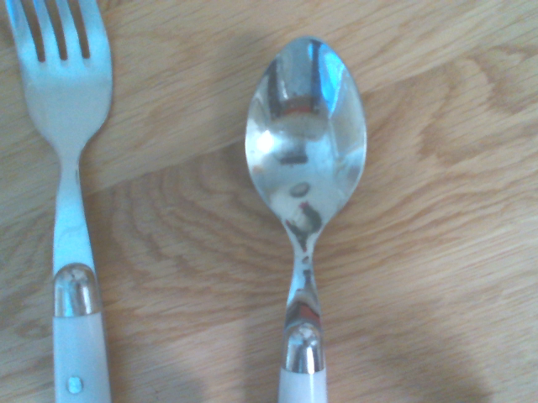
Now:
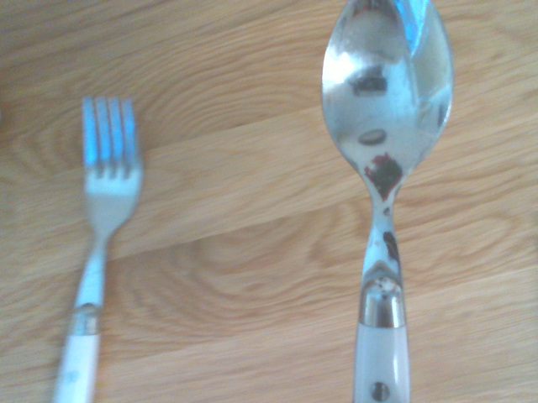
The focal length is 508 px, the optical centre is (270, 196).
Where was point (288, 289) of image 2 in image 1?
[382, 210]
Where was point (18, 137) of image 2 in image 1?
out of view
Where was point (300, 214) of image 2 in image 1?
[388, 87]
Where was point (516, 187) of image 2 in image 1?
out of view
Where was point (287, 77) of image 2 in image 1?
out of view
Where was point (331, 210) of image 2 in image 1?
[439, 74]
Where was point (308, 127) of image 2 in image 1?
out of view
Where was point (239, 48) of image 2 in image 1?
out of view
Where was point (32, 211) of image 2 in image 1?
out of view
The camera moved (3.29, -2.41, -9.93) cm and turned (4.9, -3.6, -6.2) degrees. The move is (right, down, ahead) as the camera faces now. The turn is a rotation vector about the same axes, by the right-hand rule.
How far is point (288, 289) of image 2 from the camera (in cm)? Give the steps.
Match in image 1: (382, 210)
Lens distortion: small
Without the rotation = (382, 210) rotated by (-4.9, 3.6, 6.2) degrees = (412, 268)
Parallax in x = 412 - 288 = 124 px
Pixels from centre = 412 - 270 = 142 px
Depth = (focal length * move right - pixels from centre * move ahead) / parallax = (508 * 3.29 - 142 * (-9.93)) / 124 = (1671.32 - (-1410.06)) / 124 = 3081.38 / 124 = 24.8 cm
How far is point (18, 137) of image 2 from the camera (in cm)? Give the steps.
Match in image 1: out of view, so can't triangulate
Estimated depth ≈ 26.8 cm
